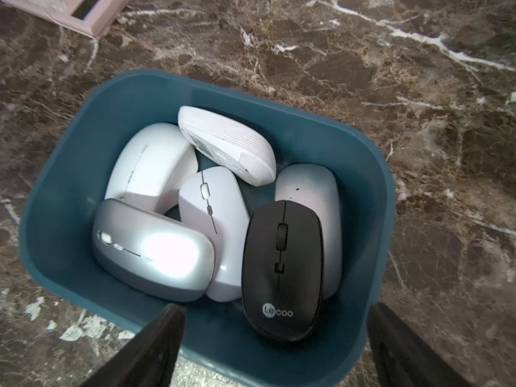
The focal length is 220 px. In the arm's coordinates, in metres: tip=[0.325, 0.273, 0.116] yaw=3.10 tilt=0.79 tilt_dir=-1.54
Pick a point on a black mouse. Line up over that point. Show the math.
Black mouse: pixel (282, 280)
Going straight down, the gripper lands at: (278, 303)
Error right in the image ≈ 0.002 m
Error up in the image ≈ 0.013 m
Image right, in the arm's axes = (cos(yaw), sin(yaw)) = (cos(3.10), sin(3.10)) = (-0.999, 0.042)
Image up, in the arm's axes = (-sin(yaw), cos(yaw)) = (-0.042, -0.999)
Move = error right × image right + error up × image up = 0.002 × (-0.999, 0.042) + 0.013 × (-0.042, -0.999) = (-0.003, -0.013) m
New position = tip + move = (0.325, 0.273) + (-0.003, -0.013) = (0.322, 0.260) m
Distance to move = √((-0.003)² + (-0.013)²) = 0.013 m
Lined up before moving (within 0.02 m)? 0.013 < 0.02, so yes
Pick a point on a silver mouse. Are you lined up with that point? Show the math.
Silver mouse: pixel (159, 255)
Going straight down, the gripper lands at: (278, 303)
Error right in the image ≈ -0.087 m
Error up in the image ≈ 0.027 m
Image right, in the arm's axes = (cos(yaw), sin(yaw)) = (cos(3.10), sin(3.10)) = (-0.999, 0.042)
Image up, in the arm's axes = (-sin(yaw), cos(yaw)) = (-0.042, -0.999)
Move = error right × image right + error up × image up = -0.087 × (-0.999, 0.042) + 0.027 × (-0.042, -0.999) = (0.086, -0.031) m
New position = tip + move = (0.325, 0.273) + (0.086, -0.031) = (0.411, 0.242) m
Distance to move = √(0.086² + (-0.031)²) = 0.091 m
Lined up (within 0.02 m)? 0.091 ≥ 0.02, so no
